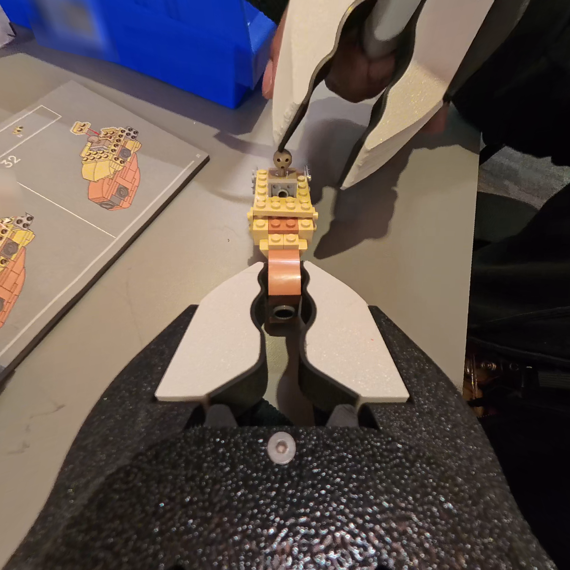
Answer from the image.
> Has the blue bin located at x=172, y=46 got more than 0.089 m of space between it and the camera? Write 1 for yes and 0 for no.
1
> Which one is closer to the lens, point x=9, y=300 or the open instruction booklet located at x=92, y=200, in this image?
The nearer one is point x=9, y=300.
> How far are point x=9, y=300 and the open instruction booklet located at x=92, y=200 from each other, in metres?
About 0.075 m, straight-line.
